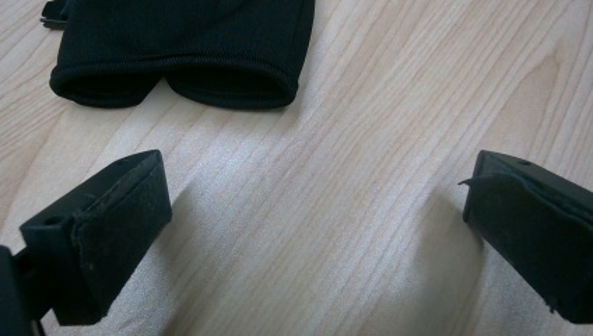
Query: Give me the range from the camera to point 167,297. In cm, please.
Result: approx. 8.7 centimetres
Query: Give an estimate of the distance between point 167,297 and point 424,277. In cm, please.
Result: approx. 7.5 centimetres
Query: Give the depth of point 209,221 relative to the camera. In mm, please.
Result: approx. 95 millimetres
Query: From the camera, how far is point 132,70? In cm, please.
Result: approx. 9.5 centimetres
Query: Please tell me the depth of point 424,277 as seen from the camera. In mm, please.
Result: approx. 89 millimetres
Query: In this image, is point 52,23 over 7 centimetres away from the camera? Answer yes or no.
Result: yes
